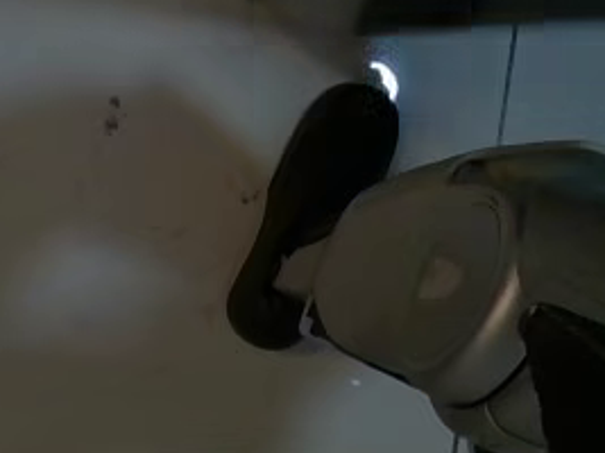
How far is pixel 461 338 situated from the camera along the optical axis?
0.903ft

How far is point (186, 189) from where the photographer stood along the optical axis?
0.622 m

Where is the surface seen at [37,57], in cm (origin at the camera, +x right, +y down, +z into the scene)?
(-17.6, -11.3, 58.3)

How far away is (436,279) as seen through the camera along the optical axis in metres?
0.298

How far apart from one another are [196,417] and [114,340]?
0.274 feet

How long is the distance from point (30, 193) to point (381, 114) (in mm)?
242

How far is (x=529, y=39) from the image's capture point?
2.143ft

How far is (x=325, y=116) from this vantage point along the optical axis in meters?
0.609

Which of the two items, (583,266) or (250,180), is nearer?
(583,266)

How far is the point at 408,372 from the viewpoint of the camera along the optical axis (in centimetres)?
30.5

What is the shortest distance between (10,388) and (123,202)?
0.155m

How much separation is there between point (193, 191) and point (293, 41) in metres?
0.122

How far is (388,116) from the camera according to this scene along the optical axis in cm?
62.1

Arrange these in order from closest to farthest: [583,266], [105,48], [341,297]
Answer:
[583,266]
[341,297]
[105,48]

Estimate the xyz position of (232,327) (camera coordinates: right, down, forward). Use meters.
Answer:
(-0.051, 0.071, 0.644)

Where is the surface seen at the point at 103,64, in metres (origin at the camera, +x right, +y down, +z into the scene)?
(-0.133, -0.109, 0.594)

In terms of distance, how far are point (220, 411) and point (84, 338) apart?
113 mm

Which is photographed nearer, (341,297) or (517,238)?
(517,238)

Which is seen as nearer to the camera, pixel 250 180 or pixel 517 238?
pixel 517 238

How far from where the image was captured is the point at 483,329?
0.269 metres

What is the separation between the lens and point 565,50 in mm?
660

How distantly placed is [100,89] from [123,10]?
0.055 metres

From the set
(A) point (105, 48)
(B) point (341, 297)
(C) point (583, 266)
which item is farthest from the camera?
(A) point (105, 48)
